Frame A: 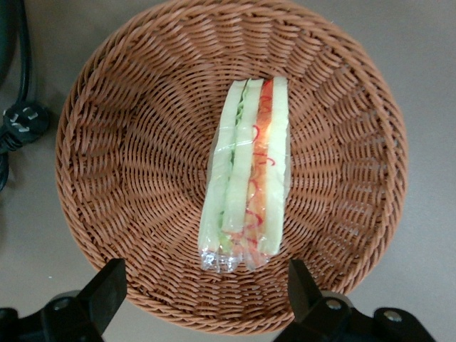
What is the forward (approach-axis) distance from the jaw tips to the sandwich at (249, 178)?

21 millimeters

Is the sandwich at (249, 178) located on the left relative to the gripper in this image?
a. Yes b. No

b

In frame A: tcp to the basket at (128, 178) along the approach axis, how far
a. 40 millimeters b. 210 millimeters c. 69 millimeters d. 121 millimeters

d

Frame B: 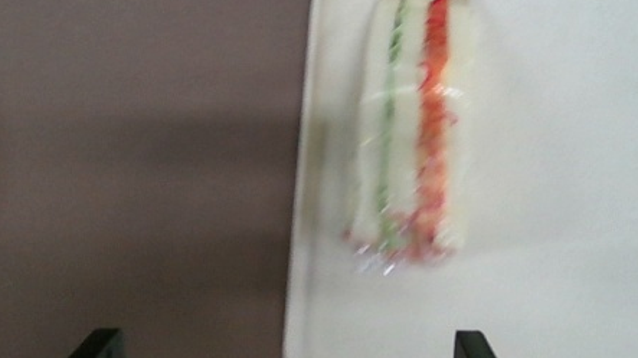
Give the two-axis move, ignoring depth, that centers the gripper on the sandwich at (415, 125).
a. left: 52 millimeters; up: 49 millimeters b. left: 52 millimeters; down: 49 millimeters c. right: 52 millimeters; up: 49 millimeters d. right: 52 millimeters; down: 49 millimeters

c

